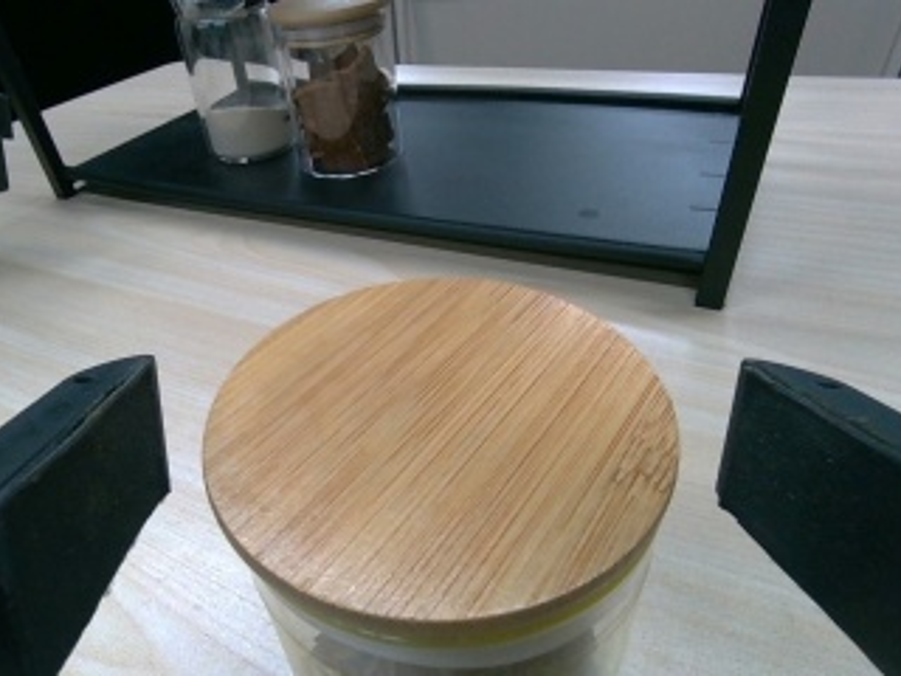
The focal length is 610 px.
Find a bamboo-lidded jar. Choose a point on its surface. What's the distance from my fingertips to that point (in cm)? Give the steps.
Where the fingertips would meet: pixel (430, 385), depth ≈ 11.2 cm
Bamboo-lidded jar: pixel (440, 435), depth ≈ 8.5 cm
Ahead = object depth - fingertip depth = 8.5 - 11.2 = -2.7 cm
Right of the fingertips ≈ -0.1 cm
Down from the fingertips ≈ 0.5 cm
Straight-line distance = sqrt(ahead^2 + right^2 + down^2) = sqrt((-2.7)^2 + (-0.1)^2 + 0.5^2) = 2.7 cm
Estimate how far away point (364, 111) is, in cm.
33.3
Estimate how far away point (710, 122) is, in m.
0.357
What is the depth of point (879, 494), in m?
0.067
